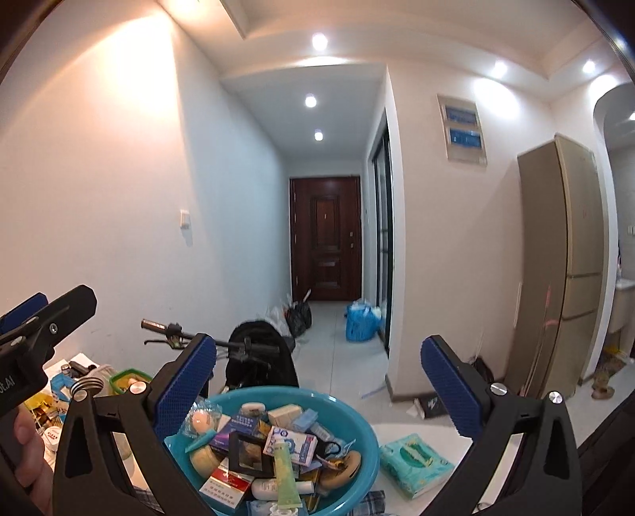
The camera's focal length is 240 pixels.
1. Estimate the real-world distance between the point at x=513, y=190 and the point at x=264, y=400. Give it in feet. Round it. Leave out the unit.
6
2. Is there a dark wooden door in this image?
Yes
3. What's the depth of the point at x=303, y=287 in this frame (feet)? Round it. Leave out the unit.
14
4. Where in the image do you see the round teal plastic basin, and how far from the camera (in feet)?
x=357, y=433, 1 ft
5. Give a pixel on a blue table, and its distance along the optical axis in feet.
Can't see any blue table
